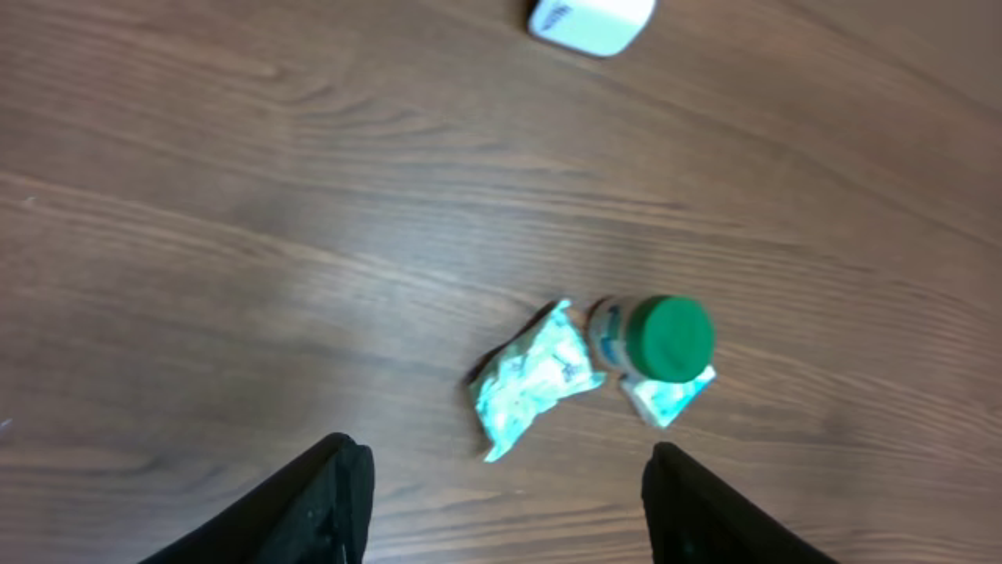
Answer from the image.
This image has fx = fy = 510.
If the image were mistakenly rotated a full 360 degrees, which side of centre would the green-lidded jar land on, right or left?
Right.
To push the green-lidded jar off the farther of the photo's left and right edges, which side of it do I poke, left or right?
Right.
